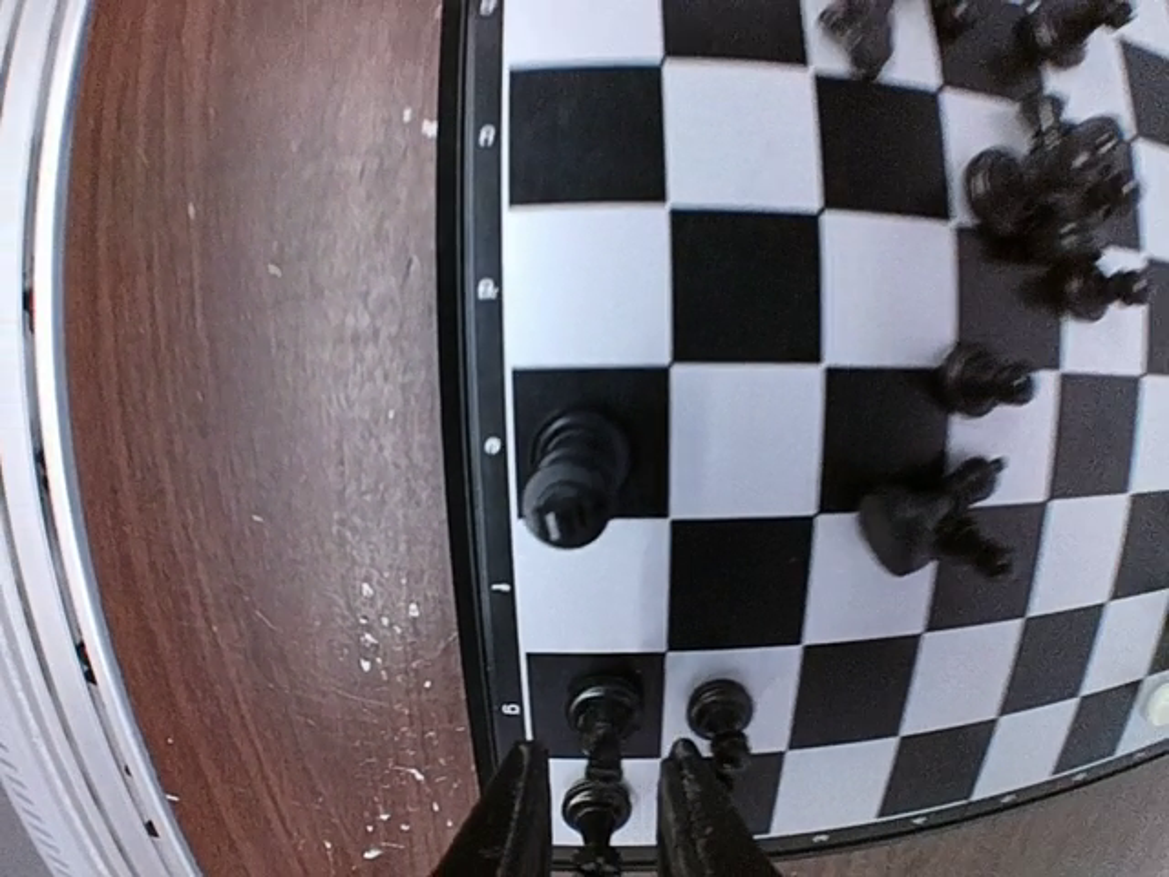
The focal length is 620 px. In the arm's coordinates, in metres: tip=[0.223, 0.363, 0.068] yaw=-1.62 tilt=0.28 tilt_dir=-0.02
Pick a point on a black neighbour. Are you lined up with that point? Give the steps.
Black neighbour: at (722, 709)
Spot straight below the gripper: (604, 655)
Error right in the image ≈ 0.026 m
Error up in the image ≈ -0.012 m
Image right, in the arm's axes = (cos(yaw), sin(yaw)) = (cos(-1.62), sin(-1.62)) = (-0.049, -0.999)
Image up, in the arm's axes = (-sin(yaw), cos(yaw)) = (0.999, -0.049)
Move = error right · image right + error up · image up = 0.026 · (-0.049, -0.999) + (-0.012) · (0.999, -0.049) = (-0.013, -0.025) m
New position = tip + move = (0.223, 0.363) + (-0.013, -0.025) = (0.210, 0.338) m
Distance to move = √((-0.013)² + (-0.025)²) = 0.028 m
Lined up (within 0.02 m)? 0.028 ≥ 0.02, so no
